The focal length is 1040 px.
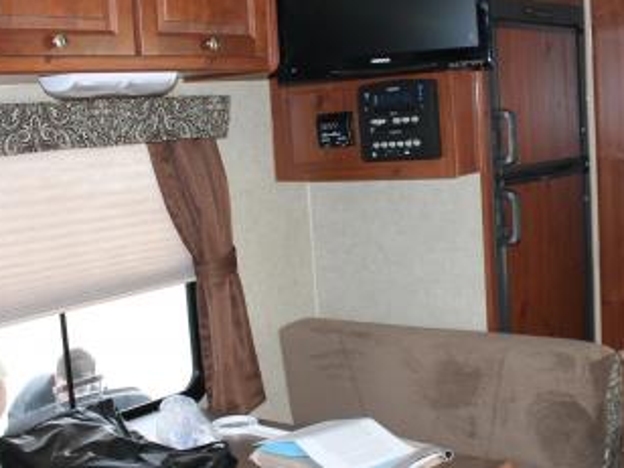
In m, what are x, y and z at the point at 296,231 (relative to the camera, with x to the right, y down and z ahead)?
(-0.06, -0.01, 3.85)

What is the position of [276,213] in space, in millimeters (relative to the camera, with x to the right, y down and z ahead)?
(-128, -73, 3776)

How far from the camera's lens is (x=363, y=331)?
357 cm

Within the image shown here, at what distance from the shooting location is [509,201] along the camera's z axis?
11.6 ft

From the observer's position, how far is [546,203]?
3773 mm

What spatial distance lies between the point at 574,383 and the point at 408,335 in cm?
61

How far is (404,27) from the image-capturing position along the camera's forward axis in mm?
3236

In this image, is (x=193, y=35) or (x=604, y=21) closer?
(x=193, y=35)

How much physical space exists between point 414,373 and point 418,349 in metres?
0.08

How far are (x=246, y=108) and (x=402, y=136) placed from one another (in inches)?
23.1

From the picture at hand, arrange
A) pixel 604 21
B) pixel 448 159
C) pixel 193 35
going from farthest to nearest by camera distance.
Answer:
pixel 604 21
pixel 448 159
pixel 193 35

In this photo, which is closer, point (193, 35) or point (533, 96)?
point (193, 35)

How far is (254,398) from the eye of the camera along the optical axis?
11.5ft

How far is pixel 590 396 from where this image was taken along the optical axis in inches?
121

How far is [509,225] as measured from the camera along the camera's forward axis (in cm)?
354

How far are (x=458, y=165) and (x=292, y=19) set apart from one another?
2.34 ft

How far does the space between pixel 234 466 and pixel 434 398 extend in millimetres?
951

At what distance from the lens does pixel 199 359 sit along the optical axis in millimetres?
3561

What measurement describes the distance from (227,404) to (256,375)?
5.9 inches

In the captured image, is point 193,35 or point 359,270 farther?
point 359,270

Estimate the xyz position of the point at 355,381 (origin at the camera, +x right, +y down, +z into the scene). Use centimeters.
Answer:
(15, 50, 354)

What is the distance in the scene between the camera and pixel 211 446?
2.60 m

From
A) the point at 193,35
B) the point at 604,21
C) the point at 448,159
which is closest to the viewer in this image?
the point at 193,35
